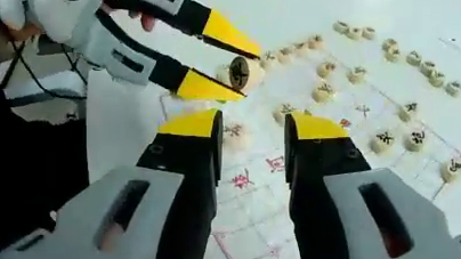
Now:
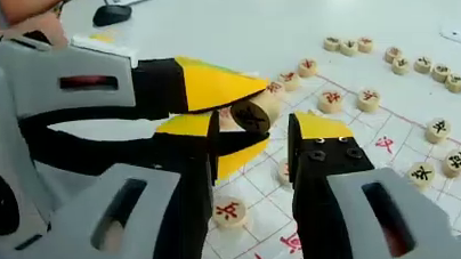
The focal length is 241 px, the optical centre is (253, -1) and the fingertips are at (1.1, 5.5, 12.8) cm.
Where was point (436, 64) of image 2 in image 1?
[425, 60]
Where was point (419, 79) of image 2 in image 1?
[407, 68]
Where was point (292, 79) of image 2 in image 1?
[302, 48]
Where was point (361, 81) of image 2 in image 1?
[357, 60]
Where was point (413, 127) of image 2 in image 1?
[389, 103]
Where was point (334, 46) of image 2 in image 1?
[343, 29]
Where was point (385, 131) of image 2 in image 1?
[365, 101]
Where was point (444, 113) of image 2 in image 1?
[420, 99]
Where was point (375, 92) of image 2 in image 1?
[365, 69]
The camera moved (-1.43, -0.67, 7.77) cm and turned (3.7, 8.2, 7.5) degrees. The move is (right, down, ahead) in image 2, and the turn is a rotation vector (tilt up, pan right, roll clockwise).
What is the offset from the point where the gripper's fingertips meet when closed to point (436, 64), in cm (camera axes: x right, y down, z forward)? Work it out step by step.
Match in image 1: (425, 60)
Lens distortion: too large to triangulate
Depth ≈ 24.7 cm
Right of the camera ≈ 24.6 cm
Down from the camera ≈ 8.8 cm
From the fingertips = (right, down, depth) − fingertips = (24.6, 8.8, 24.7) − (1.1, 5.5, 12.8) = (23.5, 3.3, 11.9) cm
Would the fingertips close on that exact spot? no
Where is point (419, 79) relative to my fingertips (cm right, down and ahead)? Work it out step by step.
Match in image 1: (407, 68)
Lens distortion: too large to triangulate
Depth ≈ 24.5 cm
Right of the camera ≈ 21.4 cm
Down from the camera ≈ 10.3 cm
From the fingertips = (right, down, depth) − fingertips = (21.4, 10.3, 24.5) − (1.1, 5.5, 12.8) = (20.3, 4.8, 11.7) cm
Would the fingertips close on that exact spot? no
